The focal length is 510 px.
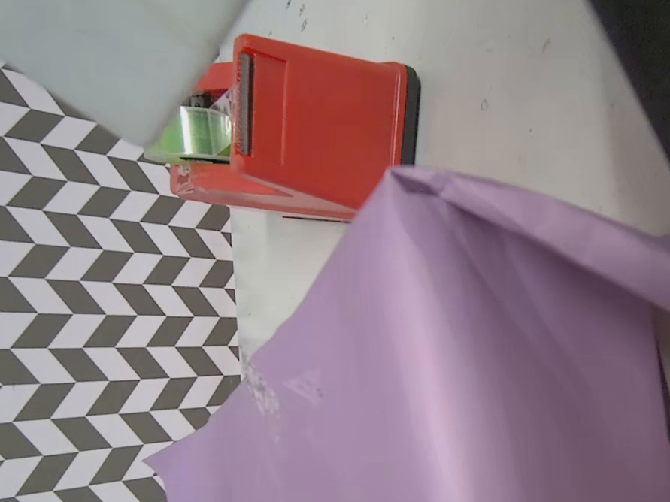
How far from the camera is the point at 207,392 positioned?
507mm

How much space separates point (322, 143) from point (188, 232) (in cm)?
35.5

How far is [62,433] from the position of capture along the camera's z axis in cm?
46.9

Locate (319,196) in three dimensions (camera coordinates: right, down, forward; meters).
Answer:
(-0.003, -0.019, 0.215)

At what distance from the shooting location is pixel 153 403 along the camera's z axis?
0.495 m

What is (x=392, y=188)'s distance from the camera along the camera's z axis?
0.082m

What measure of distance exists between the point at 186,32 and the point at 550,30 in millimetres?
120

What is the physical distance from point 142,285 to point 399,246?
1.553 feet

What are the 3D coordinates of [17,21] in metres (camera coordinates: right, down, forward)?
(-0.037, -0.025, 0.084)

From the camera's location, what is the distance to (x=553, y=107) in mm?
154

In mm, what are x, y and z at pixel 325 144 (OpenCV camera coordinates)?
(0, -37, 214)

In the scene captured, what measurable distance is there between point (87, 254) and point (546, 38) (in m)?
0.448

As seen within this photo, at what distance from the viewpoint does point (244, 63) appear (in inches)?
8.12

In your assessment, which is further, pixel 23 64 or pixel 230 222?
pixel 230 222

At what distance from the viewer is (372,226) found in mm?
85

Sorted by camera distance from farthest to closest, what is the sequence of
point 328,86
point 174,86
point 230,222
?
point 230,222 → point 328,86 → point 174,86

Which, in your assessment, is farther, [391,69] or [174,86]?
[391,69]

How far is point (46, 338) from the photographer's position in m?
0.486

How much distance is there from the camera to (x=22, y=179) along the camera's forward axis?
1.681ft

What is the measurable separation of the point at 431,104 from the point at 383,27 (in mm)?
61

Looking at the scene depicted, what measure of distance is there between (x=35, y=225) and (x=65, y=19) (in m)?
0.467

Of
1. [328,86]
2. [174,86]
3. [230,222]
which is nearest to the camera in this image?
[174,86]

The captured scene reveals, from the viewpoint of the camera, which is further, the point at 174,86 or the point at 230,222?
the point at 230,222
